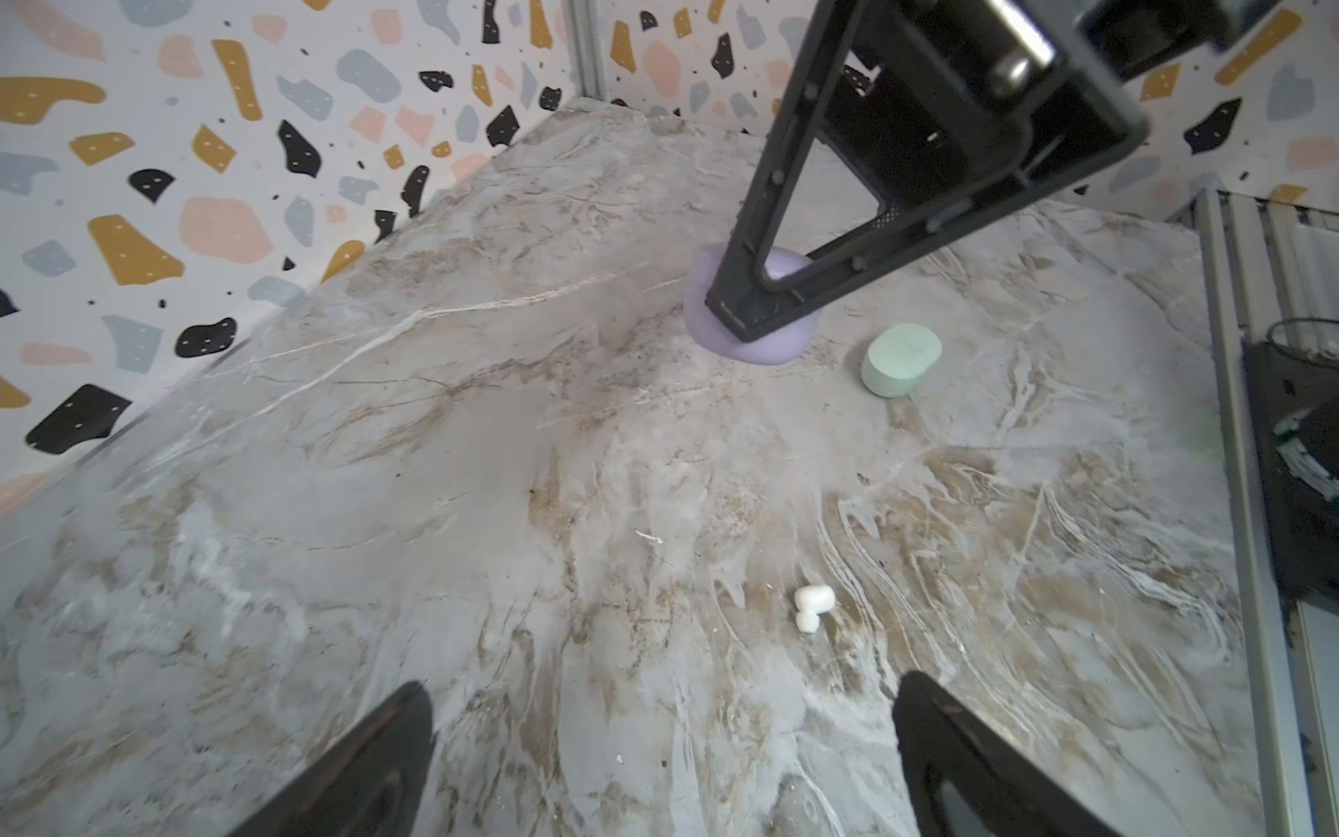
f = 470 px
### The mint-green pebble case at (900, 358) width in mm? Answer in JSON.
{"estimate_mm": 43}

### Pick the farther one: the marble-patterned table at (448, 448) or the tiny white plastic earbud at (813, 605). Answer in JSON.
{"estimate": "marble-patterned table"}

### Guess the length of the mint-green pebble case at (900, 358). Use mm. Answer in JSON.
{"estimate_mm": 61}

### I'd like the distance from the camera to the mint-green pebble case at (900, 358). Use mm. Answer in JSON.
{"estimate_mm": 332}

